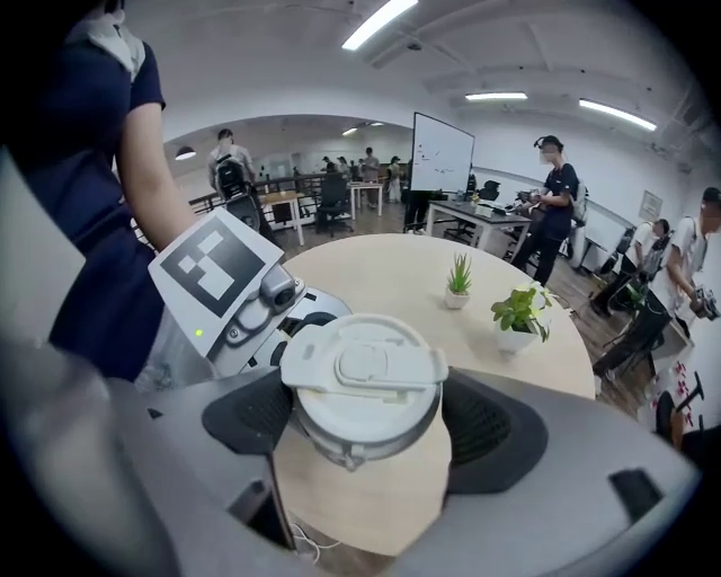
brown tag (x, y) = Not visible
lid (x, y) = (364, 363)
